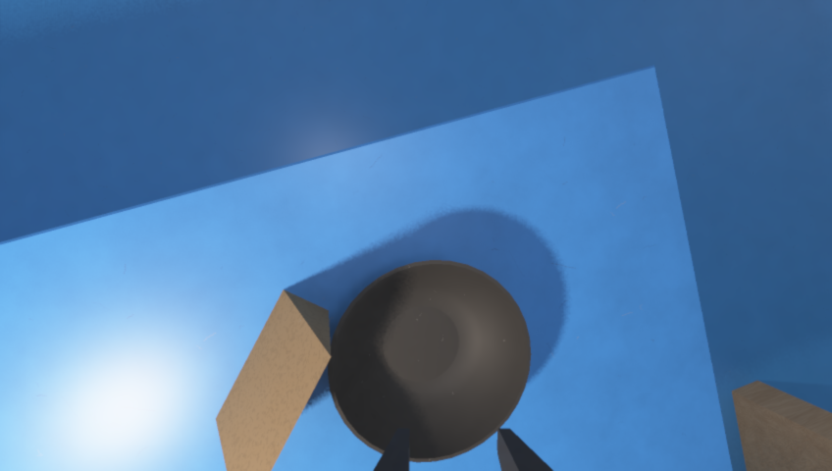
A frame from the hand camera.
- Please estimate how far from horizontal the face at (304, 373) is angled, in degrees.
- 70 degrees
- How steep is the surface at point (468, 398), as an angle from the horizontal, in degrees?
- 46 degrees
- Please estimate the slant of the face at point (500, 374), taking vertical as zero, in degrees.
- 35 degrees
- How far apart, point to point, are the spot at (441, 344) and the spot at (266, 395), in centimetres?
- 15 cm
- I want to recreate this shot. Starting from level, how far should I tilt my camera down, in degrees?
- 77 degrees
